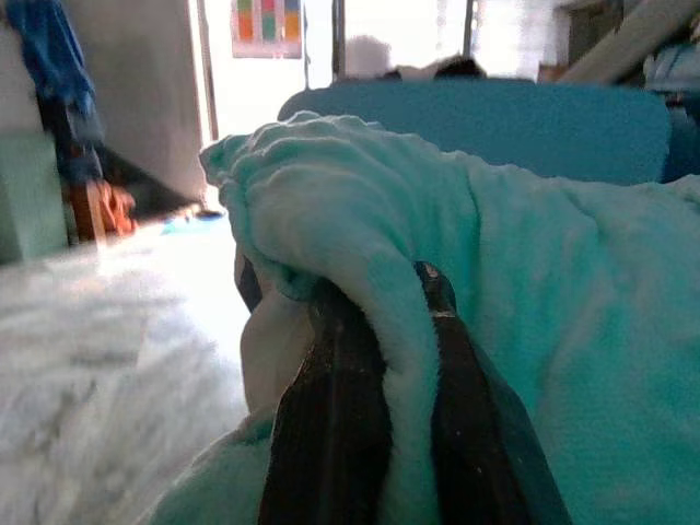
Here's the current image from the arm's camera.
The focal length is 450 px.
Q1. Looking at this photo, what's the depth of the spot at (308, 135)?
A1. About 12.6 cm.

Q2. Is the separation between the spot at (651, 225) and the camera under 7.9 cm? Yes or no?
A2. No.

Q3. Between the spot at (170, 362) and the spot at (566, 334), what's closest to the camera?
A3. The spot at (566, 334) is the nearer one.

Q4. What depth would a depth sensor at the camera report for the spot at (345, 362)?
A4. Looks like 6.1 cm.

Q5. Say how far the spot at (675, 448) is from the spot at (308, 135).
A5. Just about 10.9 cm.

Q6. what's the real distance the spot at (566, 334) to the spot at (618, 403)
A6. About 1.9 cm.

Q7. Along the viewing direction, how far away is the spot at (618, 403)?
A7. The spot at (618, 403) sits about 8.7 cm away.

